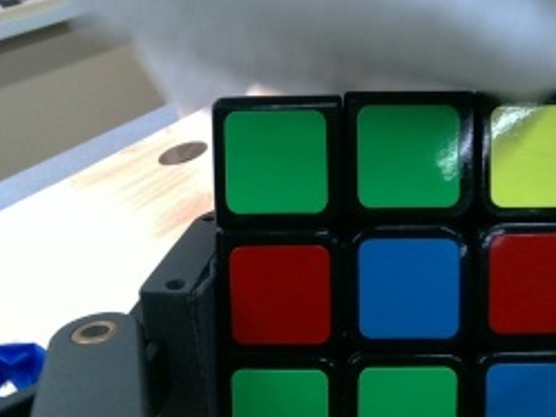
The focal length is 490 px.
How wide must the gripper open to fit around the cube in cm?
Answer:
1.5 centimetres.
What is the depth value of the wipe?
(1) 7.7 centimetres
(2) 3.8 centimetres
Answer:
(1)
